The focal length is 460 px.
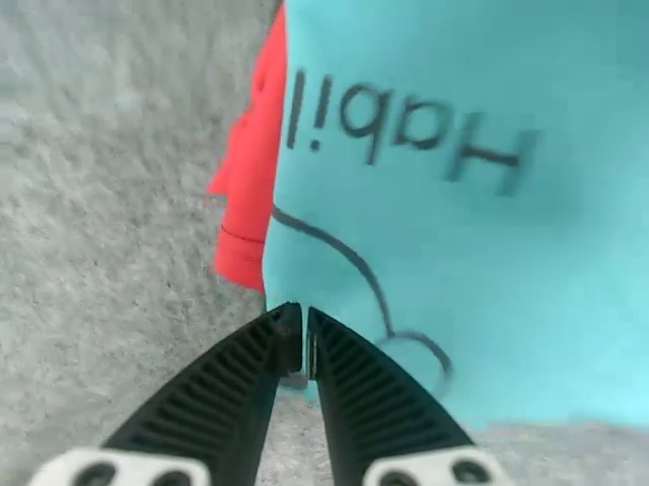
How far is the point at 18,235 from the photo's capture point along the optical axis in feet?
0.664

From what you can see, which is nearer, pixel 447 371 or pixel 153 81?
pixel 447 371

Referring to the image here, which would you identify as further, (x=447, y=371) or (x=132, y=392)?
(x=132, y=392)

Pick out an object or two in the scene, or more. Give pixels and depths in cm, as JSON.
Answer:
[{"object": "red shirt", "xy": [247, 192], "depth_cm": 13.6}, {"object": "teal shirt", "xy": [446, 203], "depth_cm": 12.2}]

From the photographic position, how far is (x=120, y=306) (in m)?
0.216

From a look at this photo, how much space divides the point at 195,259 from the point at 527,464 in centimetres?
21.0

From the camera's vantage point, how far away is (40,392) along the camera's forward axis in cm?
24.3

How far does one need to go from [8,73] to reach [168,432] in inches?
6.43

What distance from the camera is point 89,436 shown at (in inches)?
10.04

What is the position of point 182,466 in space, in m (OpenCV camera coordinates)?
(-0.024, 0.035, 0.073)

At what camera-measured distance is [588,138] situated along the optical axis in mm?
114

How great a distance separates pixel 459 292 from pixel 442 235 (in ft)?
0.060

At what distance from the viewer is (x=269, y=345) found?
11.2cm

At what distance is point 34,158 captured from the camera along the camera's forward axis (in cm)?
18.7

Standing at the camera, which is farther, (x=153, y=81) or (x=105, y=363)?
(x=105, y=363)

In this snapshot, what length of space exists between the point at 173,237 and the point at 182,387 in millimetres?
118

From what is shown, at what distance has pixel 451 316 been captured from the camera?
0.440 ft

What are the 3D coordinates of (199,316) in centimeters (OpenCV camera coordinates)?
(-6.4, 3.5, 21.8)
